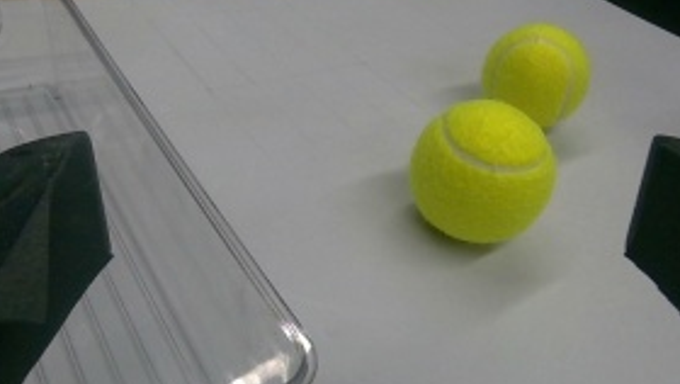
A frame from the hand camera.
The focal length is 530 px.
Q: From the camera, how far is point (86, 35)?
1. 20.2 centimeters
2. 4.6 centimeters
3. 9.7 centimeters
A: 1
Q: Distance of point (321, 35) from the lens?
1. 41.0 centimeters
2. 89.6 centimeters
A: 1
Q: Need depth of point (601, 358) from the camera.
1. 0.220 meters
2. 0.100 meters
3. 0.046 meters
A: 1
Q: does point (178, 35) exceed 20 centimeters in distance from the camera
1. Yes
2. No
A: 1
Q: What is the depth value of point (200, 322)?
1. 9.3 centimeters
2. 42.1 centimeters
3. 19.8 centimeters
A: 3
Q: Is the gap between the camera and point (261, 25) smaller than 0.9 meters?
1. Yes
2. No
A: 1
